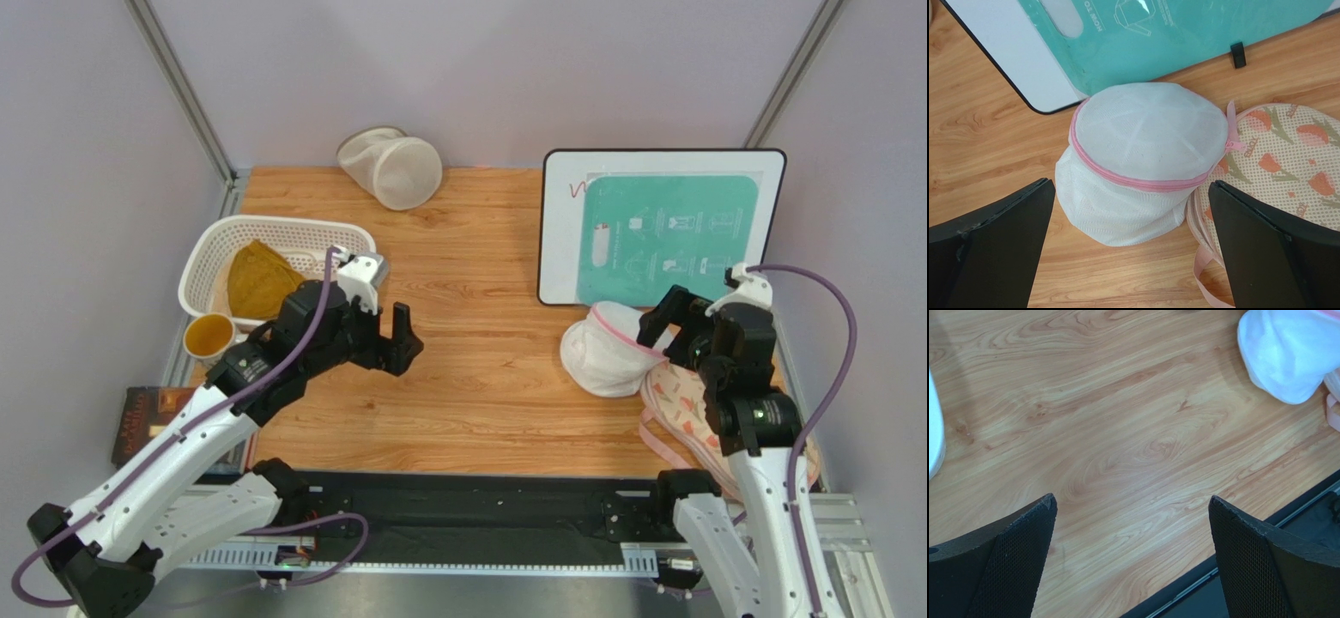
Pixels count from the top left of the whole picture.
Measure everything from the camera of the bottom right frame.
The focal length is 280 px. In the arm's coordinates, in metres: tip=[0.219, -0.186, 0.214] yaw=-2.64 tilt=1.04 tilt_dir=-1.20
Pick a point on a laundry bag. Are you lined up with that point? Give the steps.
Laundry bag: pixel (1292, 354)
Where the gripper would land if it went straight down: (1093, 505)
Error right in the picture ≈ 0.242 m
Error up in the picture ≈ 0.198 m
Picture right, in the arm's axes = (cos(yaw), sin(yaw)) = (cos(-2.64), sin(-2.64)) = (-0.877, -0.481)
Picture up, in the arm's axes = (-sin(yaw), cos(yaw)) = (0.481, -0.877)
Move = error right * picture right + error up * picture up = 0.242 * (-0.877, -0.481) + 0.198 * (0.481, -0.877) = (-0.117, -0.290) m
Goal = tip + move = (0.219, -0.186) + (-0.117, -0.290) = (0.102, -0.476) m
Distance to move = sqrt((-0.117)^2 + (-0.290)^2) = 0.313 m
Lined up (within 0.02 m)? 0.313 >= 0.02, so no
